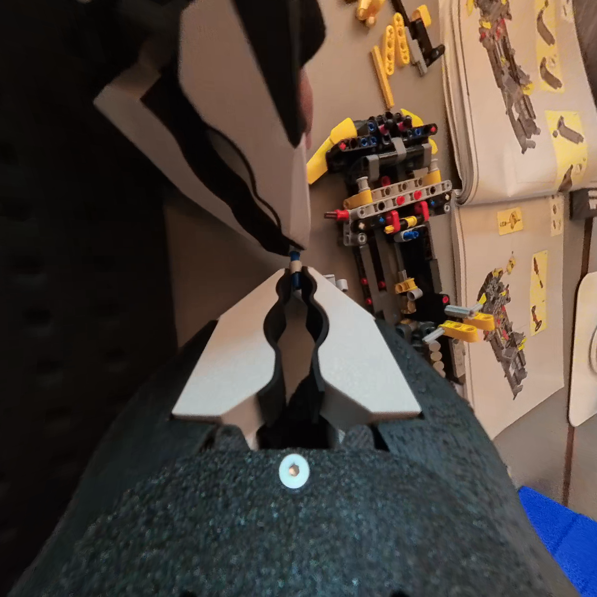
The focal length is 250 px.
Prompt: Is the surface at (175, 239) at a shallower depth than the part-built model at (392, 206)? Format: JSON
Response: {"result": true}

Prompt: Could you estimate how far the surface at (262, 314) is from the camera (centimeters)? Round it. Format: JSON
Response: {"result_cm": 10}

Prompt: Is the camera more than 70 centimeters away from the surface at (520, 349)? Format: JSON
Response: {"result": false}

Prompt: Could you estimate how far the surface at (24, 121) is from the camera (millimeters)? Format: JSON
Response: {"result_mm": 97}

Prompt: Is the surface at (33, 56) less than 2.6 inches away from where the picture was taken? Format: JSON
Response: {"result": false}

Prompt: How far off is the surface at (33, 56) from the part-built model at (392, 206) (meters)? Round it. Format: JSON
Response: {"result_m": 0.18}

